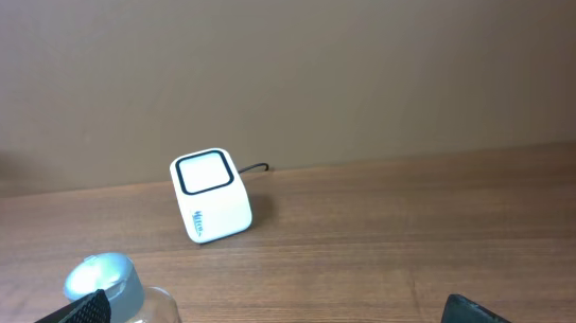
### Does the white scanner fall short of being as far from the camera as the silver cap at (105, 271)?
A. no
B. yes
A. no

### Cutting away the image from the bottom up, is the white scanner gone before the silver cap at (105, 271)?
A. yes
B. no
B. no

